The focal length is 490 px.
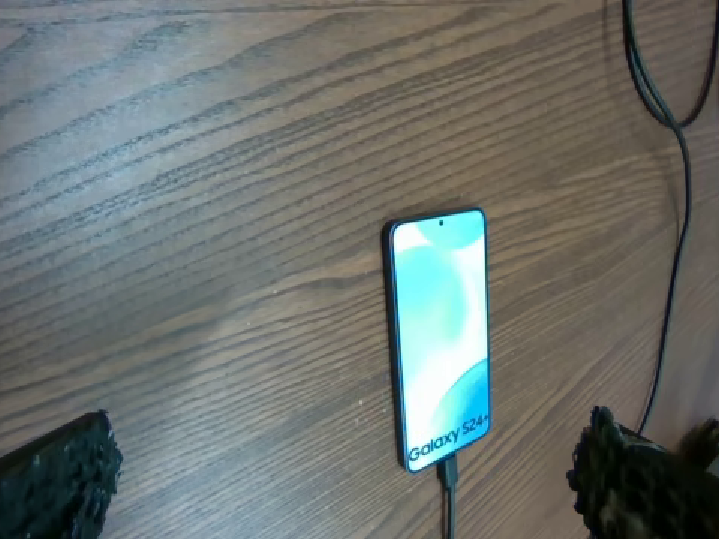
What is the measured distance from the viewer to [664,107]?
1.356 ft

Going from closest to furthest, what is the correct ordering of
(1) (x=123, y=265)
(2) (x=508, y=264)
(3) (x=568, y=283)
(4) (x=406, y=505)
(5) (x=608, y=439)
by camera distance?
(5) (x=608, y=439) < (1) (x=123, y=265) < (4) (x=406, y=505) < (2) (x=508, y=264) < (3) (x=568, y=283)

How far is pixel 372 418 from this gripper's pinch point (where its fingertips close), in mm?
197

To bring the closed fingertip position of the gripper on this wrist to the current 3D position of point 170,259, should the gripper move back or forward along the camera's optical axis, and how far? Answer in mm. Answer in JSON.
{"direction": "forward", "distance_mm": 112}

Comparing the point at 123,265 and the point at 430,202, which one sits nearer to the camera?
the point at 123,265

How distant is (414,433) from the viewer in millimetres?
295

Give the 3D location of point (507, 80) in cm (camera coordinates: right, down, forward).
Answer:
(9.5, -12.2, 31.2)

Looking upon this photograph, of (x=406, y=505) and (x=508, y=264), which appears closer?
(x=406, y=505)

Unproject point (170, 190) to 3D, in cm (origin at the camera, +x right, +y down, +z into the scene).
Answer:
(-8.0, -3.3, 20.4)

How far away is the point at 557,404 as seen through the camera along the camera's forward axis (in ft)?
1.303

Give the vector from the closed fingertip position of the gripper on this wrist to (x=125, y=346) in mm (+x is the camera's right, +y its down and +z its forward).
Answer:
(-96, -2, 106)

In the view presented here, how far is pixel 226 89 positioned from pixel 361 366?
159mm

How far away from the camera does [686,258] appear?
1.643ft

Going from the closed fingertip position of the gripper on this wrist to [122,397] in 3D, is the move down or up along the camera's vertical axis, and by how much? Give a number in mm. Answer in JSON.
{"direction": "down", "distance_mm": 20}

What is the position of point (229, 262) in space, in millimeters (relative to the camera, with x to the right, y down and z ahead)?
(-59, -3, 223)

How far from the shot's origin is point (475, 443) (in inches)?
13.50

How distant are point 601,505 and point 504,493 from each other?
0.313 metres

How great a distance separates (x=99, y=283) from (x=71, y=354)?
0.030 metres

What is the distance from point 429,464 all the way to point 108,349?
204 mm

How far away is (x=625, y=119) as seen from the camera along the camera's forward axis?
1.308 feet

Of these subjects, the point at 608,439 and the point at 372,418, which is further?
the point at 372,418

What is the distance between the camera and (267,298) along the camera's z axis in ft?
0.775

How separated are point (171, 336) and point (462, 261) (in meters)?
0.171

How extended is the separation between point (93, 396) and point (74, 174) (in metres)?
0.089

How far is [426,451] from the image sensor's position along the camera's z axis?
303 millimetres

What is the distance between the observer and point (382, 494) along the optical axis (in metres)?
0.298

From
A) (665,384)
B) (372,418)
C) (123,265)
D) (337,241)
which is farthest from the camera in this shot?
(665,384)
